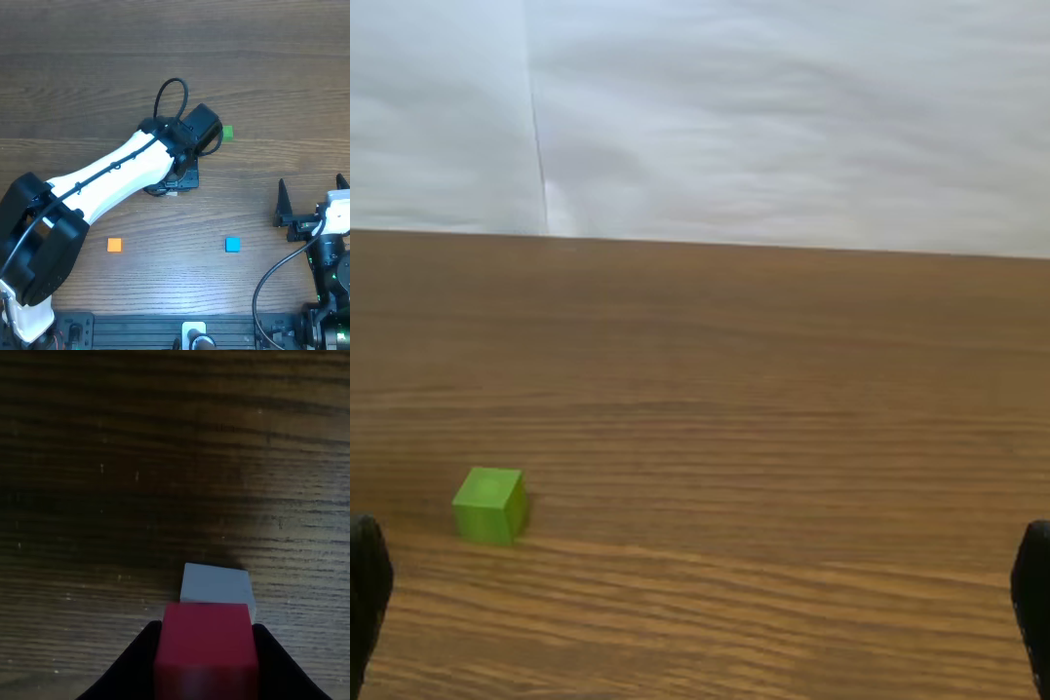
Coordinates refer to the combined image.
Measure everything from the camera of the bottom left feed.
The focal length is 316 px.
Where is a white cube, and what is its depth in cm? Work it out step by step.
Pixel: (217, 585)
Edges: (182, 586), (253, 596)
Size in pixels = √((253 - 182)² + (596 - 586)²) = 72 px
Physical size ≈ 2.6 cm
Distance from the camera = focal length · physical size / size in pixels = 316 · 2.6 / 72 = 11.4 cm
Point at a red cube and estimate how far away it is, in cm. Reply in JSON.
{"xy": [204, 642], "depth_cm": 8.0}
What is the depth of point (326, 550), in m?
0.12
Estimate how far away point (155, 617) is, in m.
0.14
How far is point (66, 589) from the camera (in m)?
0.13
